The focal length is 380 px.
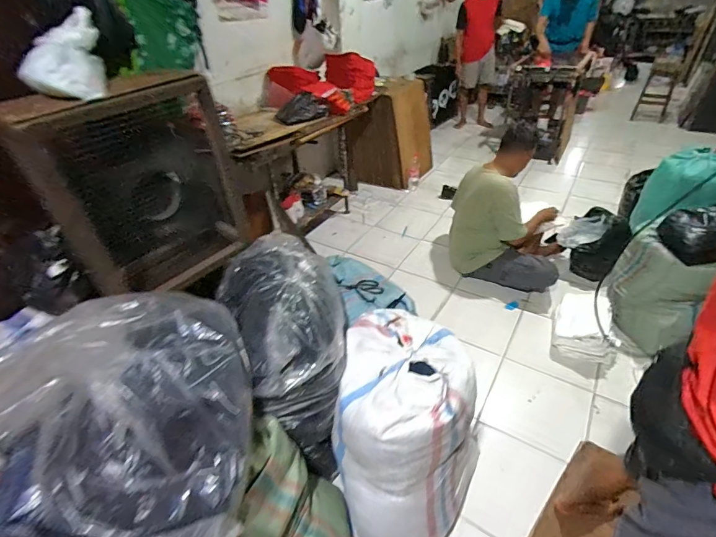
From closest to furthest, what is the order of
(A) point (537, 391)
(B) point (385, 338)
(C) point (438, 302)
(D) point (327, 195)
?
1. (B) point (385, 338)
2. (A) point (537, 391)
3. (C) point (438, 302)
4. (D) point (327, 195)

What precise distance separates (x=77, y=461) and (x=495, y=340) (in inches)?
70.95

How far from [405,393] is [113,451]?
68.4 cm

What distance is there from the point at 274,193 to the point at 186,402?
5.960ft

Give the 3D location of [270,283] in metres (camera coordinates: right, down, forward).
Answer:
(-0.259, 0.046, 1.098)

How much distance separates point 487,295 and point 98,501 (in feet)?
6.729

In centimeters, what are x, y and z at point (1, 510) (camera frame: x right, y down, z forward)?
(-71.8, 48.9, 71.6)

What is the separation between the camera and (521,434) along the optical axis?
5.177 feet

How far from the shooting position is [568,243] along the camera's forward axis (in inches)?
93.83

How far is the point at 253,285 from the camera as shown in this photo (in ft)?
3.655

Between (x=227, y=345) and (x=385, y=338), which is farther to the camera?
(x=385, y=338)

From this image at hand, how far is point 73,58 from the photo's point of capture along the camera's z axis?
2.707ft

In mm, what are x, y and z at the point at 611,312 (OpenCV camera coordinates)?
(1277, 226, 1927)

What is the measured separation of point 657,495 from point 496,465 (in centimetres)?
84.3

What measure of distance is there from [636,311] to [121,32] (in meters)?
2.419

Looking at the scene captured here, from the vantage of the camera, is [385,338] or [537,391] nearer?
[385,338]

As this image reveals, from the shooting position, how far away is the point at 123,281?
3.931ft

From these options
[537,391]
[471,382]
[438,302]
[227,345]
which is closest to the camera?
[227,345]

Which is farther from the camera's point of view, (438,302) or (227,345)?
(438,302)

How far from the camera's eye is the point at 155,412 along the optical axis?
699 millimetres

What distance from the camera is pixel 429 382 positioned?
41.15 inches

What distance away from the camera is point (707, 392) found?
1.997 ft

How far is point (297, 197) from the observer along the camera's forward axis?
2677 millimetres
